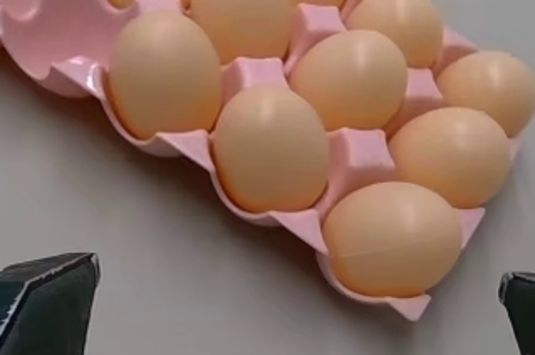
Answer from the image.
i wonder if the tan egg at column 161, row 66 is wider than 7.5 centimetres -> nope
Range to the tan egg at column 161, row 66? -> roughly 22.0 centimetres
